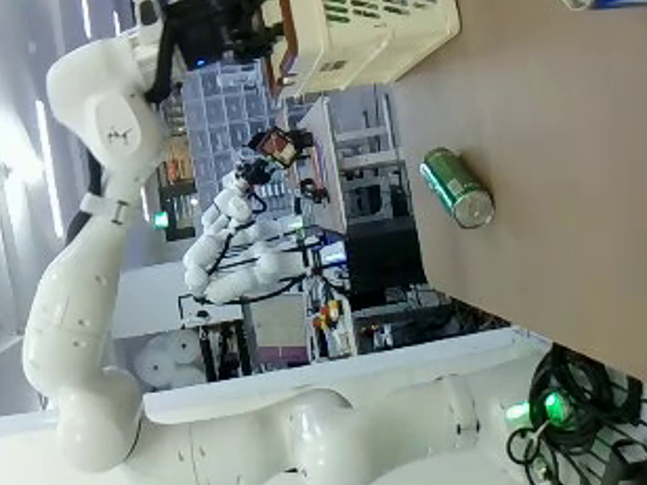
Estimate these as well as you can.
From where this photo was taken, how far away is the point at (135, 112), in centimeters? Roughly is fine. 91 cm.
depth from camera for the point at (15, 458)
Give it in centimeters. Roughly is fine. 128 cm.
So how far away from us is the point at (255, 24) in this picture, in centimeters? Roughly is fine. 92 cm.
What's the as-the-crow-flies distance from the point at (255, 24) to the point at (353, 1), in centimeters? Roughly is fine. 15 cm.
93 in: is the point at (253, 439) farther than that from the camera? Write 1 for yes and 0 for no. 0
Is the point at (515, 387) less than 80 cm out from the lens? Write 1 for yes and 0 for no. 0
